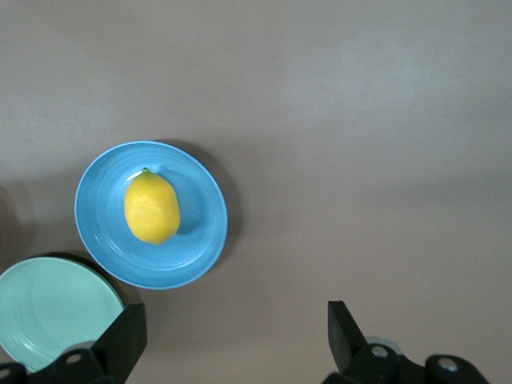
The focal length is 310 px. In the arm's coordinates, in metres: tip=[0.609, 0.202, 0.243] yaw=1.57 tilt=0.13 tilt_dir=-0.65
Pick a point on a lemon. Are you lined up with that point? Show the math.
Lemon: pixel (152, 210)
Spot straight below the gripper: (262, 198)
Error right in the picture: about -0.120 m
Error up in the picture: about 0.001 m
Picture right, in the arm's axes = (cos(yaw), sin(yaw)) = (cos(1.57), sin(1.57)) = (0.001, 1.000)
Picture up, in the arm's axes = (-sin(yaw), cos(yaw)) = (-1.000, 0.001)
Move = error right * picture right + error up * picture up = -0.120 * (0.001, 1.000) + 0.001 * (-1.000, 0.001) = (-0.001, -0.120) m
New position = tip + move = (0.609, 0.202) + (-0.001, -0.120) = (0.608, 0.082) m
Distance to move = sqrt((-0.001)^2 + (-0.120)^2) = 0.120 m
Lined up (within 0.02 m)? 0.120 >= 0.02, so no
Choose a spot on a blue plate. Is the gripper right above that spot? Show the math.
Blue plate: pixel (171, 264)
Spot straight below the gripper: (262, 198)
Error right in the picture: about -0.122 m
Error up in the picture: about -0.089 m
Picture right, in the arm's axes = (cos(yaw), sin(yaw)) = (cos(1.57), sin(1.57)) = (0.001, 1.000)
Picture up, in the arm's axes = (-sin(yaw), cos(yaw)) = (-1.000, 0.001)
Move = error right * picture right + error up * picture up = -0.122 * (0.001, 1.000) + (-0.089) * (-1.000, 0.001) = (0.089, -0.122) m
New position = tip + move = (0.609, 0.202) + (0.089, -0.122) = (0.698, 0.080) m
Distance to move = sqrt(0.089^2 + (-0.122)^2) = 0.151 m
Lined up (within 0.02 m)? 0.151 >= 0.02, so no
